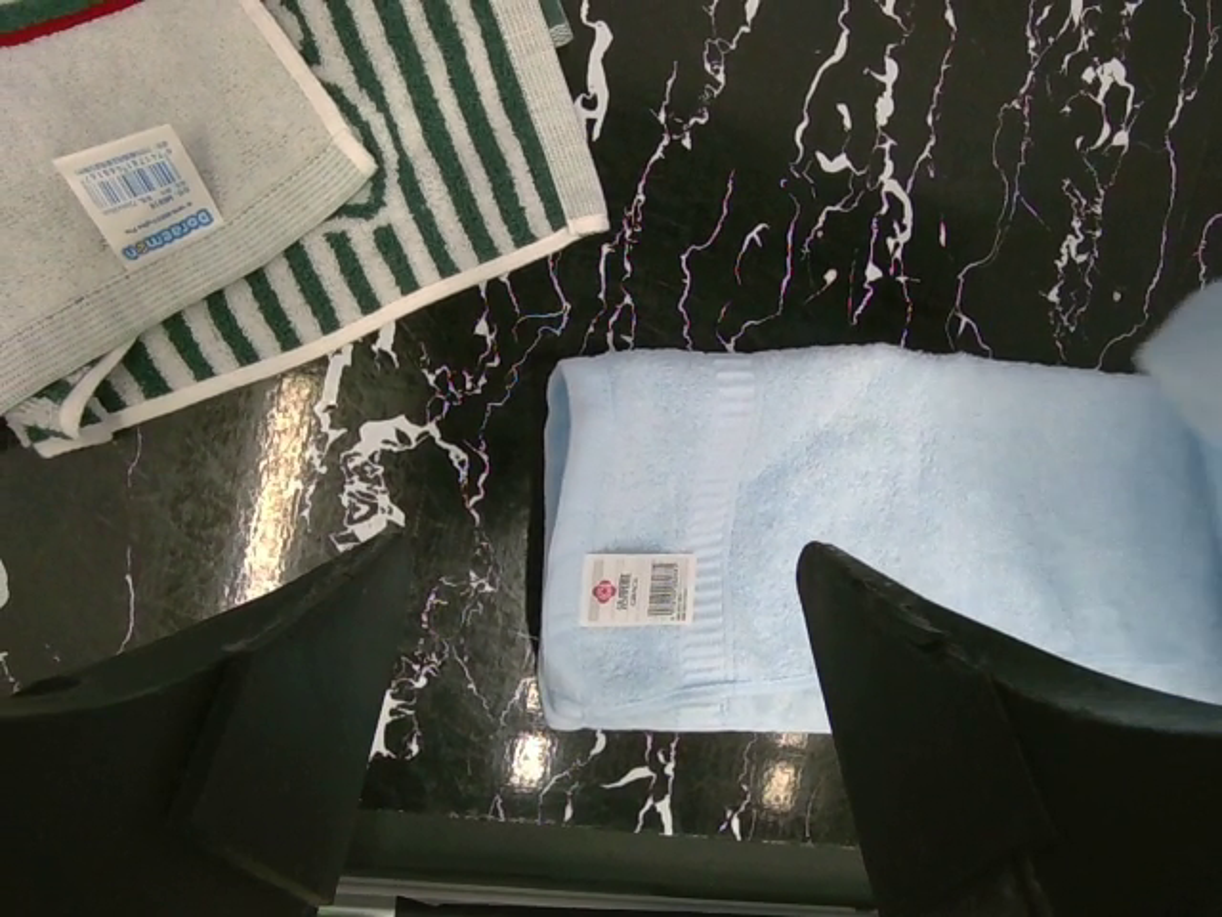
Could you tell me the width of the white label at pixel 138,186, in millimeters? 34 mm
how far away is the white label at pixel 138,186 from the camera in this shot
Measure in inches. 9.1 in
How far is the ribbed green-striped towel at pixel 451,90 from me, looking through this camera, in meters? 0.274 m
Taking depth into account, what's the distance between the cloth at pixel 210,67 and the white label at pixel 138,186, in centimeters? 4.9 cm
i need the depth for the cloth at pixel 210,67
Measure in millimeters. 245 mm
